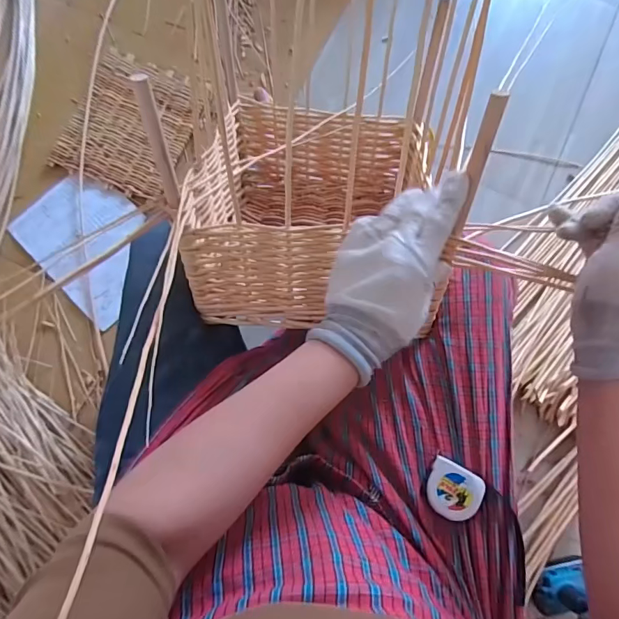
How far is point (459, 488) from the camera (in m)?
0.415
